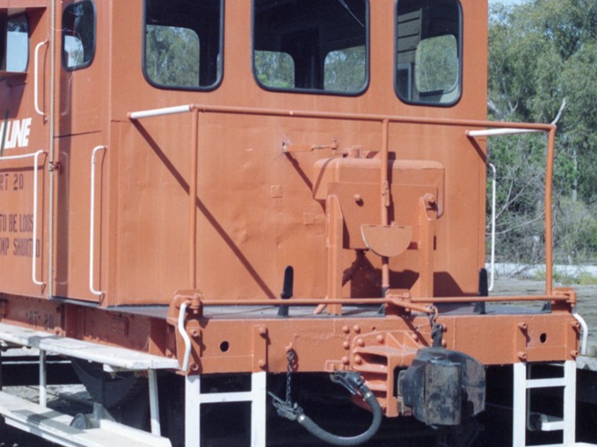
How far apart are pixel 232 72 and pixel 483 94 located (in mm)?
1883

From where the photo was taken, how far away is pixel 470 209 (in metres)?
6.92

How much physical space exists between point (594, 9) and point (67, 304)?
3576 centimetres

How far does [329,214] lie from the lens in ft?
19.0

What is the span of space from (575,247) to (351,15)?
27.2m

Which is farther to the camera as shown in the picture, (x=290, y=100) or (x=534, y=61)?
(x=534, y=61)

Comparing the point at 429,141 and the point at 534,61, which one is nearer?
the point at 429,141

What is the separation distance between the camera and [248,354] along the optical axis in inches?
209

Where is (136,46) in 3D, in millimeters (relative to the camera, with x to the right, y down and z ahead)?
(-920, -1006, 5983)

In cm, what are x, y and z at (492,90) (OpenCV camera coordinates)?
(697, -481, 3873)

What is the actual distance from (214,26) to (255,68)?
0.34 meters

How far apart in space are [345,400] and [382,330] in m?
0.68

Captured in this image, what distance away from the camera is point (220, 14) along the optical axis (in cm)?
618

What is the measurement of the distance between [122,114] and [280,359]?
167cm

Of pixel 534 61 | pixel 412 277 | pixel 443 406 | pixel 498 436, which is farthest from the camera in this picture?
pixel 534 61

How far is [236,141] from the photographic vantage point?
6128 millimetres

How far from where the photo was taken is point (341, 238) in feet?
18.9

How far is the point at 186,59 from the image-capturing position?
20.3 feet

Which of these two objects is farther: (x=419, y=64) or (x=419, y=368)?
(x=419, y=64)

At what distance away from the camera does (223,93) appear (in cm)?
619

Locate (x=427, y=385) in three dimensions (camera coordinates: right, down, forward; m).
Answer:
(0.62, 0.78, 5.16)

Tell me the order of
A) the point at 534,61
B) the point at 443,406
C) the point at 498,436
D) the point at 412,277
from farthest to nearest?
the point at 534,61
the point at 498,436
the point at 412,277
the point at 443,406

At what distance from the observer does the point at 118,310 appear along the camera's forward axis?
18.9 feet
